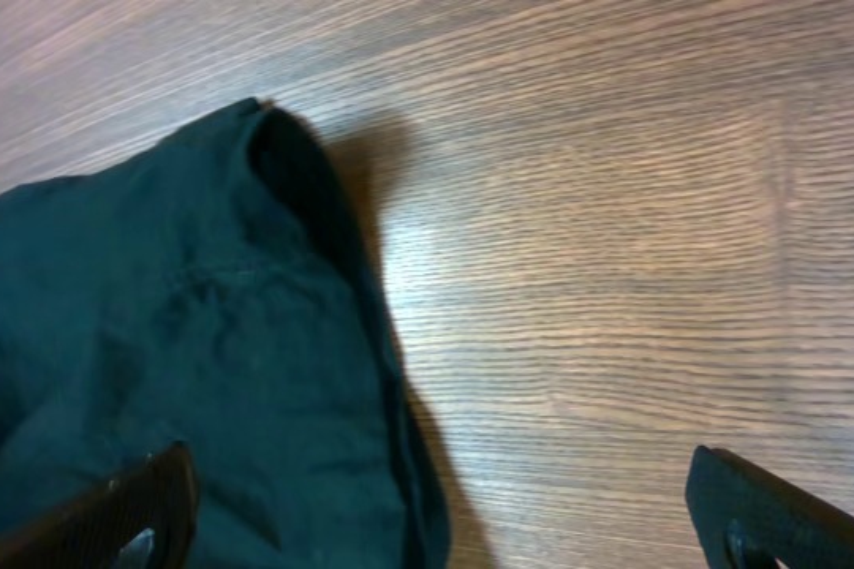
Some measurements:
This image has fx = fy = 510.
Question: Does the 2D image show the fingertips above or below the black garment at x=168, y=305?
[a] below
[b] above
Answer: a

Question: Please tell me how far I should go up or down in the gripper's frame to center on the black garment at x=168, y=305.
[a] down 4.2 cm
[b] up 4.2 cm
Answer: a

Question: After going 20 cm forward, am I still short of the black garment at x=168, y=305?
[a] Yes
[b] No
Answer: b

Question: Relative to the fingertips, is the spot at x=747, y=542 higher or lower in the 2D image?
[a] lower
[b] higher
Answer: a

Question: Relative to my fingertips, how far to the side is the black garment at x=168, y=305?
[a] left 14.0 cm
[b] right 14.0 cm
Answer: a

